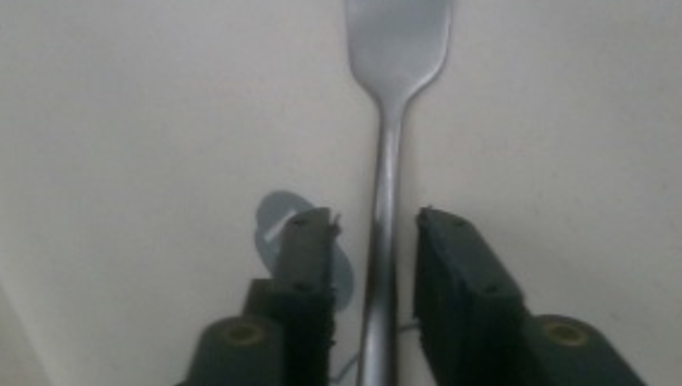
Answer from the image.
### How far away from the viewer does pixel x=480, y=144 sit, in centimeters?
~12.0cm

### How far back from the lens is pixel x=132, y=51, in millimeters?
~140mm

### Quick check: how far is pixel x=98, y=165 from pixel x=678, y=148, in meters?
~0.140m

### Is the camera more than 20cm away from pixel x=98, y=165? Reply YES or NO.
NO

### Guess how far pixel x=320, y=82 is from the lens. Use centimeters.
~12.9cm

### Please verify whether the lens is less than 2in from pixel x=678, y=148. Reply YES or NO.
NO

